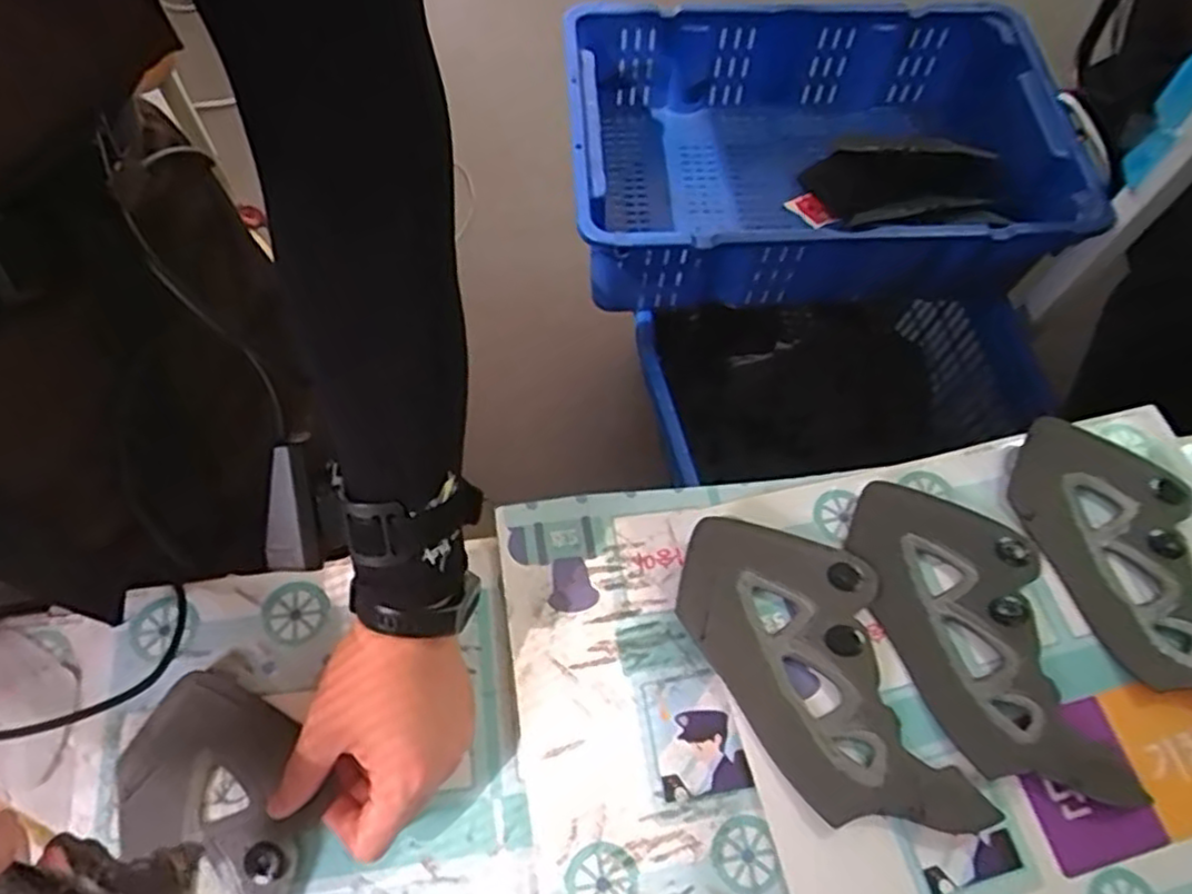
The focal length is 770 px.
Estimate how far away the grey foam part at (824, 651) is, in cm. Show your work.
Edge pixels: (725, 517), (934, 829)
True size: about 23.3 cm
Apparent size = sqrt((934 - 725)^2 + (829 - 517)^2) = 376 px
Depth = focal length * true size / apparent size = 770 * 23.3 / 376 = 47.7 cm
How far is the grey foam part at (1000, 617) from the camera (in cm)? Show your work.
Edge pixels: (870, 483), (1149, 803)
True size: about 27.6 cm
Apparent size = sqrt((1149 - 870)^2 + (803 - 483)^2) = 425 px
Depth = focal length * true size / apparent size = 770 * 27.6 / 425 = 50.0 cm
